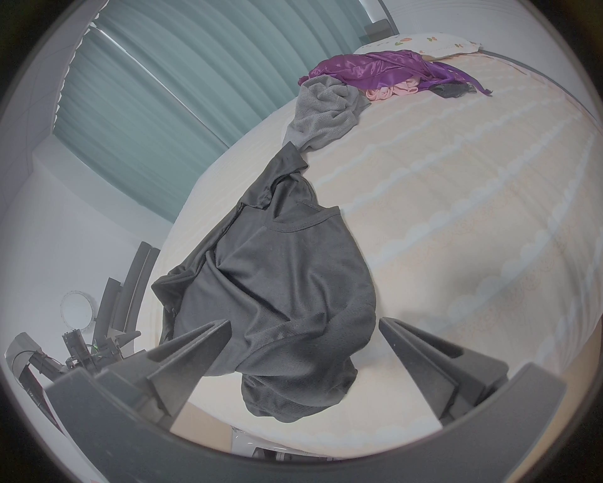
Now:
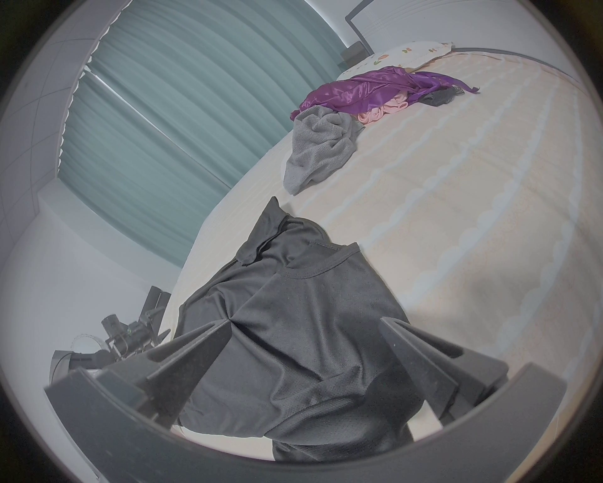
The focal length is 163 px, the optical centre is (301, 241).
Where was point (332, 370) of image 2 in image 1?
[300, 313]
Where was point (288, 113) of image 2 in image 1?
[297, 78]
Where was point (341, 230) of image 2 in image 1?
[327, 194]
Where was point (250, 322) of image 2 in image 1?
[235, 271]
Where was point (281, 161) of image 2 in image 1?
[283, 124]
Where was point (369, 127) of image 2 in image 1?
[375, 104]
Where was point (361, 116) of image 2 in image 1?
[369, 92]
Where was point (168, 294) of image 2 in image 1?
[157, 250]
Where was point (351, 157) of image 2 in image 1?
[350, 130]
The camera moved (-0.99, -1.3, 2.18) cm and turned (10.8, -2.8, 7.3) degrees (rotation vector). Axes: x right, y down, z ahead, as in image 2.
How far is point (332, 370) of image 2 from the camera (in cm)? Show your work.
Match in image 1: (300, 313)
Lens distortion: too large to triangulate
Depth by eye: about 12.2 cm
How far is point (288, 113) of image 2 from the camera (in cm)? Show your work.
Match in image 1: (297, 78)
Lens distortion: too large to triangulate
Depth by eye: about 117.1 cm
